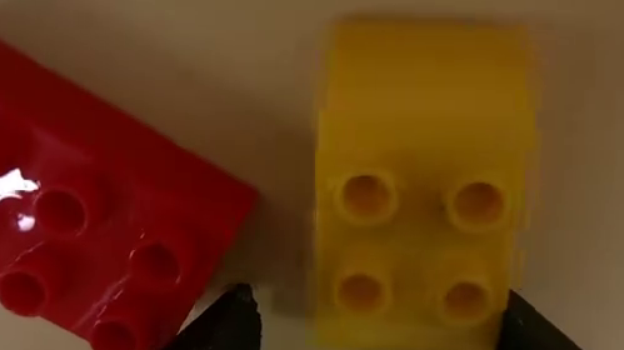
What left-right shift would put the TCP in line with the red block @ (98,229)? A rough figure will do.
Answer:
left: 4 cm
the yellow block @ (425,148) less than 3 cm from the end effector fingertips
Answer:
no
